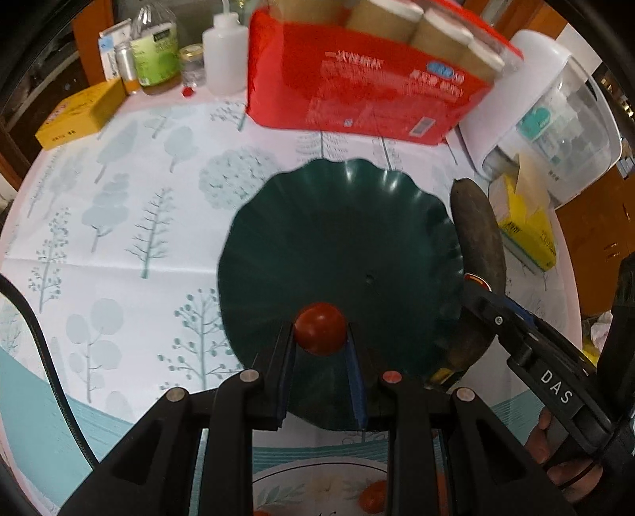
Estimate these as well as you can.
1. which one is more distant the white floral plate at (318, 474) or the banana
The white floral plate
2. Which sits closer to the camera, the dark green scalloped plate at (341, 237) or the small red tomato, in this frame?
The small red tomato
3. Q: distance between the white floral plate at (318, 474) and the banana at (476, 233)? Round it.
22 cm
